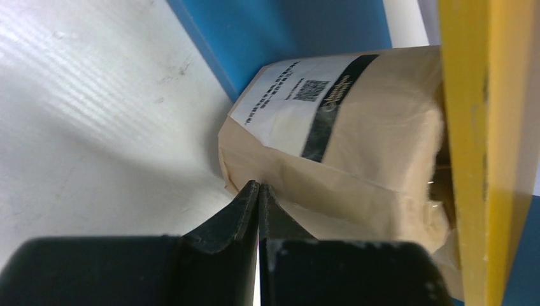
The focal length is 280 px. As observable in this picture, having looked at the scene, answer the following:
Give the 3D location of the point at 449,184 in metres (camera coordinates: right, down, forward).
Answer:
(0.081, 0.013, 0.123)

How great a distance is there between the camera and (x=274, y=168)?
13.8cm

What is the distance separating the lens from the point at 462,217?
0.426 feet

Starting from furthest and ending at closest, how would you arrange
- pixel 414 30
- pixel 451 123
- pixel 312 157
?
pixel 414 30 > pixel 312 157 > pixel 451 123

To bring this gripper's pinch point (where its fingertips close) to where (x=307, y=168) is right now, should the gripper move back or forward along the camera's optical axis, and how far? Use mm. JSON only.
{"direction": "back", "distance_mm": 27}

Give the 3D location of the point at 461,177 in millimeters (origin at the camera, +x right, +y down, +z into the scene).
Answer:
(79, 9, 112)

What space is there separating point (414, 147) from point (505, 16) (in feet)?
0.146

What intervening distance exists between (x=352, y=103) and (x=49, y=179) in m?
0.143

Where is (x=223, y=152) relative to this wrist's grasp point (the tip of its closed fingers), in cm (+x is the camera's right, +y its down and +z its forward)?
(-2.1, -1.9, 1.2)

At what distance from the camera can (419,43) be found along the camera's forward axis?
36.7 centimetres

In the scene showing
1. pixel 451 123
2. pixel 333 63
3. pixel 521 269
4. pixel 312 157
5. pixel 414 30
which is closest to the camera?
pixel 451 123

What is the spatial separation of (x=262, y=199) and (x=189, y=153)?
0.260 ft

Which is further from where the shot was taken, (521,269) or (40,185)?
(521,269)

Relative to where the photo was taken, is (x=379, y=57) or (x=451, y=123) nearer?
(x=451, y=123)

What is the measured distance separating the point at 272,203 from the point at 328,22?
0.182 metres

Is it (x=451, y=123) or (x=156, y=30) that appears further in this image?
(x=156, y=30)

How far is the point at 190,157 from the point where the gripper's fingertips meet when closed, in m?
0.054

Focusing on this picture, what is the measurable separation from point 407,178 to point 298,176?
0.154 feet

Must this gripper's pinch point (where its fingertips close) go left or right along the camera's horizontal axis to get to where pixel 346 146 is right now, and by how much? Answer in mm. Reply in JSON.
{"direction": "right", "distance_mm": 37}

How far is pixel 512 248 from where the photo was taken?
0.245 meters

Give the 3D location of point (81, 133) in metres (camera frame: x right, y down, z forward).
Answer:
(-0.092, -0.011, 0.134)

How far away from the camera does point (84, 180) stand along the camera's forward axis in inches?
5.44

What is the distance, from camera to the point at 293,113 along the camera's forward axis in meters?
0.133

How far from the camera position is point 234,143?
0.155m

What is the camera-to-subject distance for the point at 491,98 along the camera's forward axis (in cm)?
8.4

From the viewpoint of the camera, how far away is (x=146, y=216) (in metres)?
0.162

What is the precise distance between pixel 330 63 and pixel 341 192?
0.230 feet
